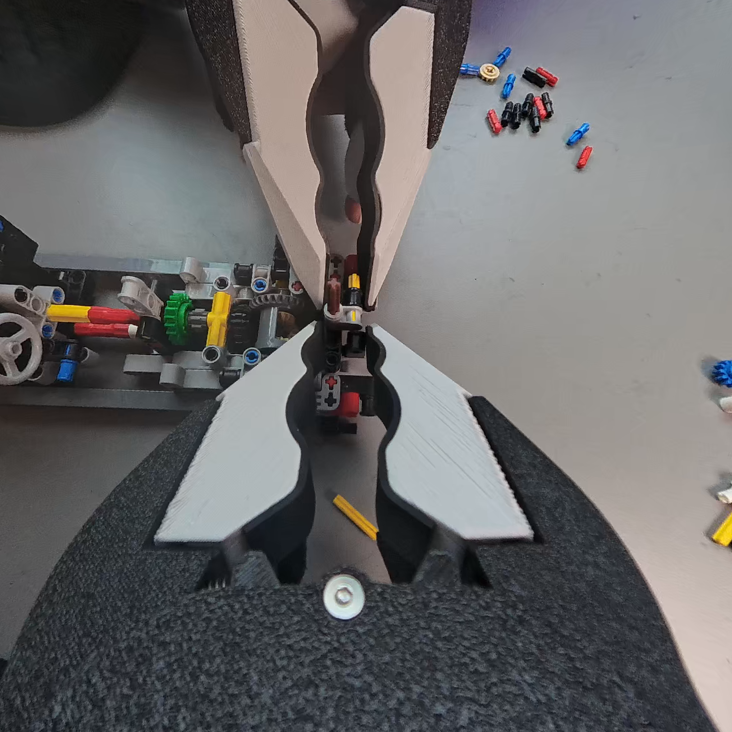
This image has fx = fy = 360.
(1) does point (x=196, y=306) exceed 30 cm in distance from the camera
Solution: No.
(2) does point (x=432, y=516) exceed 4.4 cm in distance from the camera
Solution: Yes.
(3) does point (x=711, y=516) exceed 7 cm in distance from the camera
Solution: Yes.
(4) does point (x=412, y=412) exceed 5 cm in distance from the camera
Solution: Yes.
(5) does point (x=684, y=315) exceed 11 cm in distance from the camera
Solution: Yes.
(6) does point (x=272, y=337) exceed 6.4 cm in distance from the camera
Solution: Yes.
